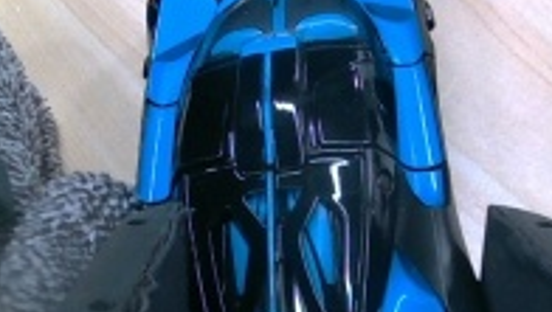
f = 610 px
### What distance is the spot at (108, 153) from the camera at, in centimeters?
16.2 cm from the camera.

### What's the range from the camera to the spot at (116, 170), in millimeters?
Its depth is about 159 mm.

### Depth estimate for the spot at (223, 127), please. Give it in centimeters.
11.7 cm.

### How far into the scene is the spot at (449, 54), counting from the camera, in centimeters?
The depth is 15.4 cm.

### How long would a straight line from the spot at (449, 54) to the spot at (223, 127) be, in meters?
0.067 m

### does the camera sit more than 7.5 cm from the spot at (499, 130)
Yes.

